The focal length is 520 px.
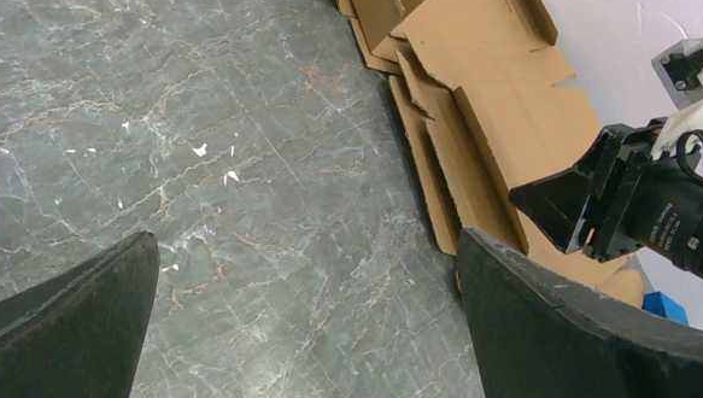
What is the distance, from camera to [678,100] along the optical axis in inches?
13.33

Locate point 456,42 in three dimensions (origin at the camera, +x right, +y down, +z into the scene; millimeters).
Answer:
(117, -177, 593)

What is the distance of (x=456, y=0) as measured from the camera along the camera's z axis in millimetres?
635

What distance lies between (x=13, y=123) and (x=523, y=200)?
366 mm

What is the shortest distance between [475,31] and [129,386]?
60.6 centimetres

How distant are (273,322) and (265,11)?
240 mm

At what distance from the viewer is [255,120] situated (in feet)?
1.137

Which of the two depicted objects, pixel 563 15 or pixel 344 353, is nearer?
pixel 344 353

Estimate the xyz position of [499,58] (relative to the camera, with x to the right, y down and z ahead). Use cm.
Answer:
(18.0, -17.3, 64.7)

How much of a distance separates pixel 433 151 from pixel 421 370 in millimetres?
185

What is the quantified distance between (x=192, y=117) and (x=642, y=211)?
0.298 metres

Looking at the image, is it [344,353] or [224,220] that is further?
[344,353]

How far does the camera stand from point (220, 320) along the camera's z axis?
10.87 inches

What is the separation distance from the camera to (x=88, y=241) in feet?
0.796

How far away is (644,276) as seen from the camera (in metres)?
0.761

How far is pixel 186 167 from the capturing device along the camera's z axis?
0.296 m

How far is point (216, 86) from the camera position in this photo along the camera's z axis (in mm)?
334

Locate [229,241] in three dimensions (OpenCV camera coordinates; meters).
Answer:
(-0.071, 0.025, 0.298)

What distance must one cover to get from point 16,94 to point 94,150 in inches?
1.78

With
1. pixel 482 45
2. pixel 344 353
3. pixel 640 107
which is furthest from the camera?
pixel 640 107

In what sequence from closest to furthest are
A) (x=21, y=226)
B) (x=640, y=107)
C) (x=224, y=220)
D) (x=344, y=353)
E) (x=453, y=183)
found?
1. (x=21, y=226)
2. (x=224, y=220)
3. (x=344, y=353)
4. (x=453, y=183)
5. (x=640, y=107)

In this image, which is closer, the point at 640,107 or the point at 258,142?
the point at 258,142

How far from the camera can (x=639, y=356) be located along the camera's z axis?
0.232 feet
